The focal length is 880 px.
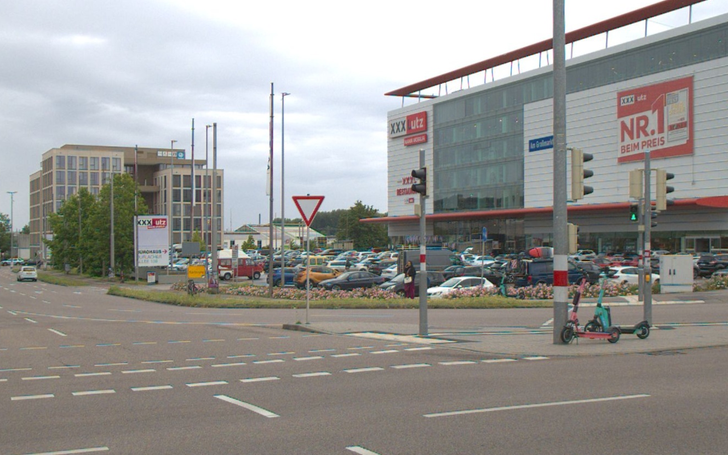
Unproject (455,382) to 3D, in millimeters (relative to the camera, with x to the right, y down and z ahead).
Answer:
(1079, 1755, 10545)

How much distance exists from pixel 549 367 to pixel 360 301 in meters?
21.8

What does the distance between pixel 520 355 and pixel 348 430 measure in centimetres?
604

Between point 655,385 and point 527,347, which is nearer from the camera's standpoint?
point 655,385

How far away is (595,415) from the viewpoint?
832cm

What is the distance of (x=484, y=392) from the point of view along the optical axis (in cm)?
987

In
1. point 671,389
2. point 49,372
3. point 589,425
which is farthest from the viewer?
point 49,372

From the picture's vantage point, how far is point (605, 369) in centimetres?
1162

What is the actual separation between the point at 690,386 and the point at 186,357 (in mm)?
8240

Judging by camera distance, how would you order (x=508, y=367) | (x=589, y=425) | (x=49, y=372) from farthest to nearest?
1. (x=49, y=372)
2. (x=508, y=367)
3. (x=589, y=425)

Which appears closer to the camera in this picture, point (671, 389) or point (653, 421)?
point (653, 421)

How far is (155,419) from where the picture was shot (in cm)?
872

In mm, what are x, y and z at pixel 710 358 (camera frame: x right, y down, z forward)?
(4819, 1743, 12599)

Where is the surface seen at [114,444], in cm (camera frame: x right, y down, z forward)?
(-218, 182, 765)

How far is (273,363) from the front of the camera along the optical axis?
44.3 ft

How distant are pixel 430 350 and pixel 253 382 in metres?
3.92

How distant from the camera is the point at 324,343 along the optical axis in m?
16.9

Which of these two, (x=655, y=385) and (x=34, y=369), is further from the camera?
(x=34, y=369)

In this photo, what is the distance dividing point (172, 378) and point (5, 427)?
3682 mm

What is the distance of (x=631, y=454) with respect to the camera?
6673 millimetres

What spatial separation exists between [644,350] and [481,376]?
3868 mm

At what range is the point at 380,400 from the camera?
949 cm

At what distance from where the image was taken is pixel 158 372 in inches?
504
